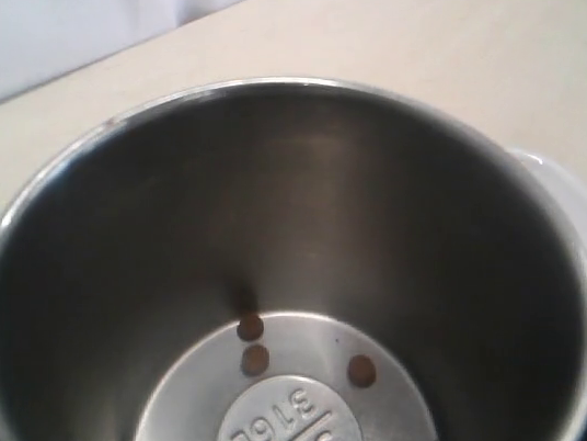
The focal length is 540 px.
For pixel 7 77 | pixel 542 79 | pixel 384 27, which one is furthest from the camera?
pixel 384 27

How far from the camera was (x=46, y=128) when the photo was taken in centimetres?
26.2

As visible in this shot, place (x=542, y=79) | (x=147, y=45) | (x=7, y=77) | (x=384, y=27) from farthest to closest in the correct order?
(x=384, y=27) > (x=542, y=79) > (x=147, y=45) > (x=7, y=77)

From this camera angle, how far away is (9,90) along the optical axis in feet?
0.92

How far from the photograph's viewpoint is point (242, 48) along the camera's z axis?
0.34 m

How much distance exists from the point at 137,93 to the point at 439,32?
22.3 centimetres

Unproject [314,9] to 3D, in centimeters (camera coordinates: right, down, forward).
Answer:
(1.6, -15.5, 39.3)

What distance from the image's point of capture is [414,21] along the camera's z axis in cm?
39.6

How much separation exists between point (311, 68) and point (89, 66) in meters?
0.13

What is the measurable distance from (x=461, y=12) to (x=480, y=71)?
0.09 metres

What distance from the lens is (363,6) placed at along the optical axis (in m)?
0.41

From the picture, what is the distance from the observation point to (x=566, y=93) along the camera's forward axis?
34.2 cm

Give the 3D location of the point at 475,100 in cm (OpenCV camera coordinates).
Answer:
(11.0, -7.3, 32.5)

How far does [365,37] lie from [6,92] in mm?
226

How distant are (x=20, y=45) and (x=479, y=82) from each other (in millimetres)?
267

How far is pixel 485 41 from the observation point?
0.39 meters

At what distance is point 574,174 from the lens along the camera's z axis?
10.99 inches

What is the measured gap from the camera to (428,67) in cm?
34.9

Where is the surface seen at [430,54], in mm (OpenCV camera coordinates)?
(93, -112, 362)

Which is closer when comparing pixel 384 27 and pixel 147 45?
pixel 147 45

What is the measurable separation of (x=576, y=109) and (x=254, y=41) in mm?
205

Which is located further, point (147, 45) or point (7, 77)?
point (147, 45)
